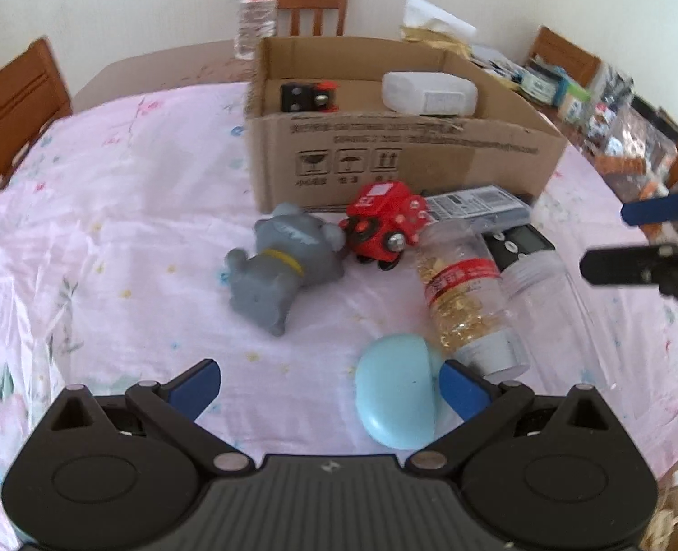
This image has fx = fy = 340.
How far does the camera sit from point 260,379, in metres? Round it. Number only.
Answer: 0.16
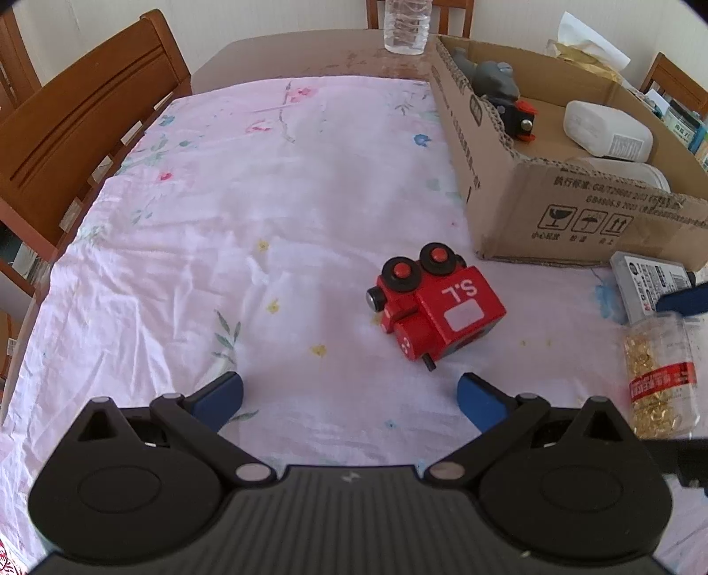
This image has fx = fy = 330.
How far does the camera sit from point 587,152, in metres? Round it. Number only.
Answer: 0.23
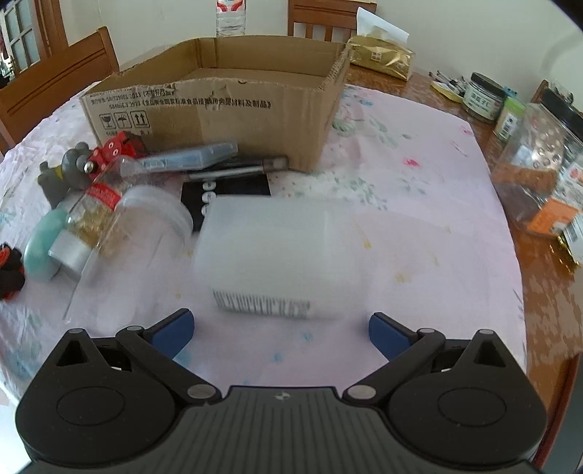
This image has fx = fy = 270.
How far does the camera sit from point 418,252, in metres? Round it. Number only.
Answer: 0.18
